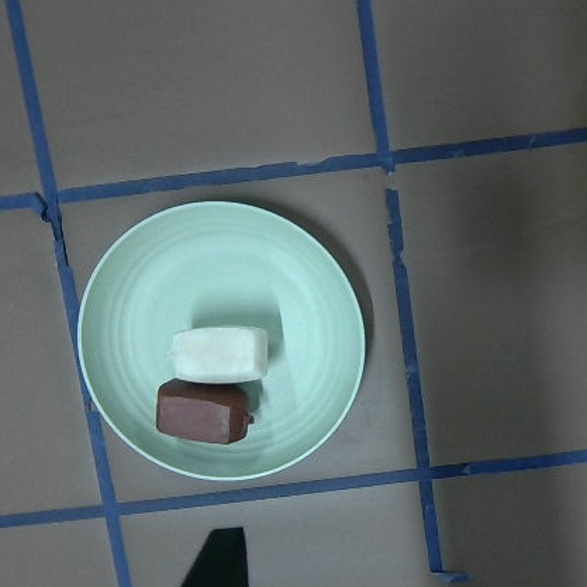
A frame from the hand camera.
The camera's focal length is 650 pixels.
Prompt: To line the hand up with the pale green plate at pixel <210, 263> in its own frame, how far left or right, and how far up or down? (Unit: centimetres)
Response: The gripper should go 14.5 centimetres to the left and 5.5 centimetres up.

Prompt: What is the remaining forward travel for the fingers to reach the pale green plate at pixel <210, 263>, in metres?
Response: 0.318 metres.

